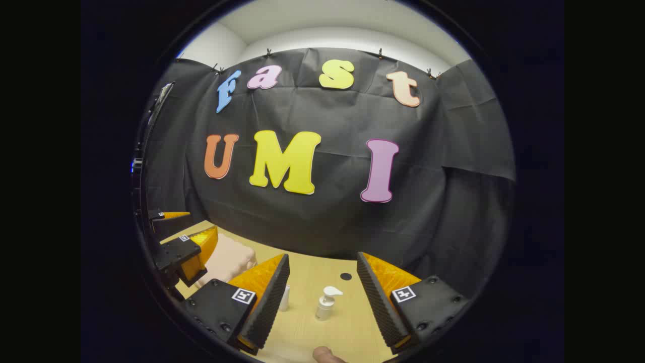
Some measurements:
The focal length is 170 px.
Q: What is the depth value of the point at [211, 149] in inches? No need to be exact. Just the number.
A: 29
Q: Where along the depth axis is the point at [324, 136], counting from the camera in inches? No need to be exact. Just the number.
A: 27
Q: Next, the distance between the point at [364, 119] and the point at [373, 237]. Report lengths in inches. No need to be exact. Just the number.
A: 25
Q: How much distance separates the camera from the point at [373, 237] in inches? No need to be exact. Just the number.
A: 31
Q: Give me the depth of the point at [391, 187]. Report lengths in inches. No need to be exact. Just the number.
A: 28
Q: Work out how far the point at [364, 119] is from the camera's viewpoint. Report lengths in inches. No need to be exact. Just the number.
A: 26
